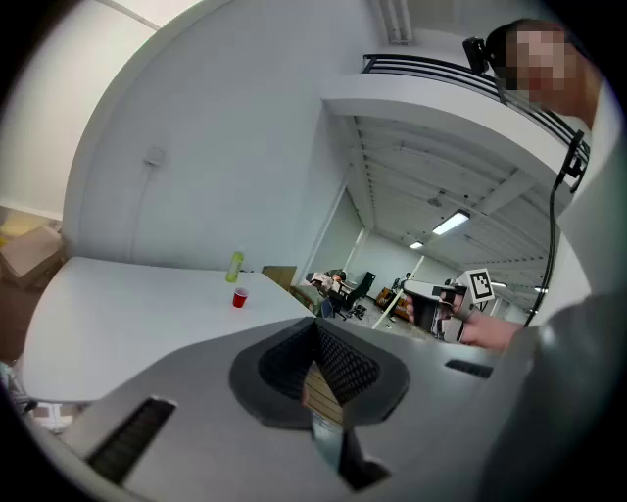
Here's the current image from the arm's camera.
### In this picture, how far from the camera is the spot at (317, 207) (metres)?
Approx. 1.77 meters

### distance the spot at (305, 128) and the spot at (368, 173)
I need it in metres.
Approx. 1.72 meters

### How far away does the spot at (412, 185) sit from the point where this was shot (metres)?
Approx. 2.02 meters

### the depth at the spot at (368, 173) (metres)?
Approx. 2.36 meters

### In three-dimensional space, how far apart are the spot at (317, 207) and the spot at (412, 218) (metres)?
Approx. 2.69 meters

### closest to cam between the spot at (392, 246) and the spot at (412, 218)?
The spot at (412, 218)

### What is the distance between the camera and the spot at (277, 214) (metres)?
Approx. 1.25 meters

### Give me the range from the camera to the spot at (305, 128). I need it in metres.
Approx. 1.03 meters

